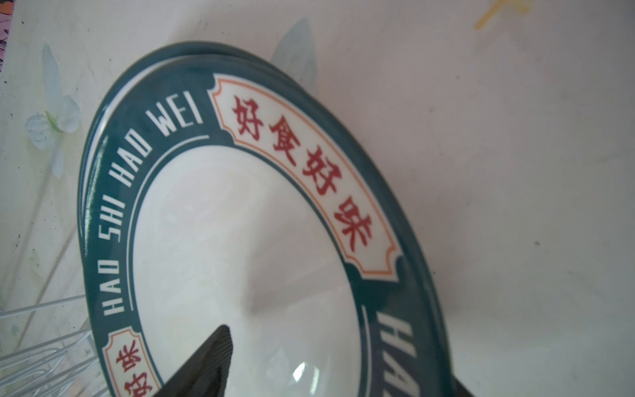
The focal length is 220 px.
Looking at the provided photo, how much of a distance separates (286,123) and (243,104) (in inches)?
0.74

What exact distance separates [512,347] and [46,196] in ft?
1.34

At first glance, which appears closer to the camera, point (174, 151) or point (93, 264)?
point (174, 151)

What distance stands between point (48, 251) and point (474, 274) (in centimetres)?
41.7

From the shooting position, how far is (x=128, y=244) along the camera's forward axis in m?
0.14

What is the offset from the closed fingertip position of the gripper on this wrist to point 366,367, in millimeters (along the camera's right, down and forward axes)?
(24, 10, -3)

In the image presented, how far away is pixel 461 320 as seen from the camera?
0.309 ft

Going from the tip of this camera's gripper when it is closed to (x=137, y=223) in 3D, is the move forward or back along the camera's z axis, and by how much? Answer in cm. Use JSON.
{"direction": "forward", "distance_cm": 4.2}

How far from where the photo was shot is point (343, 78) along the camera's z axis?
3.97 inches

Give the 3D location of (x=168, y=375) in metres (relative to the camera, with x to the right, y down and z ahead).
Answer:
(-0.091, 0.099, 0.142)

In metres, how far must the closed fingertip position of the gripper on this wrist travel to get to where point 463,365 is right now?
0.07

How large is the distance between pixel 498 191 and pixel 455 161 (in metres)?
0.02

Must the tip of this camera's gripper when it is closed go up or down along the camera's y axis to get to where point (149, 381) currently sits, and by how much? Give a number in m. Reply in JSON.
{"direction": "down", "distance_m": 0.051}

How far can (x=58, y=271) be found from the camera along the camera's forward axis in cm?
25.9

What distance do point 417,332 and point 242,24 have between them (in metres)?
0.15

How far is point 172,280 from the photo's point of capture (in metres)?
0.14

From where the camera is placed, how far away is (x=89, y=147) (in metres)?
0.12

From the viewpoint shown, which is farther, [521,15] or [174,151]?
[174,151]

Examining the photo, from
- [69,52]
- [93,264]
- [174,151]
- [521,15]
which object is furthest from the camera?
[69,52]

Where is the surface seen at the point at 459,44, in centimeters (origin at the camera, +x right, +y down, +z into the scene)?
(5.5, -5.8, 8.3)

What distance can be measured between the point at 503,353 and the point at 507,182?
0.06 meters

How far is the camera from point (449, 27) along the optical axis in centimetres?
8.3

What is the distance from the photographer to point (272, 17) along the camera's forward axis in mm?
111

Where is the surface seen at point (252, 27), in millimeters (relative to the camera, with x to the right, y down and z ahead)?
(-31, -89, 115)

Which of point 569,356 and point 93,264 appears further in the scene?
point 93,264

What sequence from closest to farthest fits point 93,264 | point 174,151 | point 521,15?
point 521,15, point 174,151, point 93,264

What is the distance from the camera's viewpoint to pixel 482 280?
8.9cm
